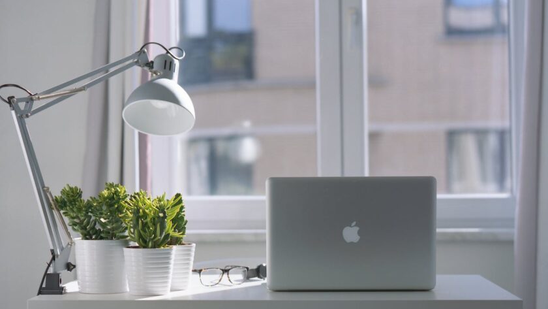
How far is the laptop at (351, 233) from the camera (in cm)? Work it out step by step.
Opposite edges: (265, 233), (436, 233)
Real span ≈ 36.4 cm
Apparent span = 436 - 265 = 171 px
Focal length ≈ 1190 px
Distance from the camera = focal length × real span / apparent span = 1190 × 36.4 / 171 = 253.3 cm
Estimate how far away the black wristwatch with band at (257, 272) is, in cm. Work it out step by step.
Opposite edges: (246, 271), (266, 271)
Real span ≈ 4.7 cm
Apparent span = 266 - 246 = 20 px
Distance from the camera = focal length × real span / apparent span = 1190 × 4.7 / 20 = 279.6 cm
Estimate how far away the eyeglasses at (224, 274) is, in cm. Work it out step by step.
Opposite edges: (193, 272), (248, 267)
Real span ≈ 12.7 cm
Apparent span = √((248 - 193)² + (272 - 267)²) = 55 px
Distance from the camera = focal length × real span / apparent span = 1190 × 12.7 / 55 = 274.8 cm
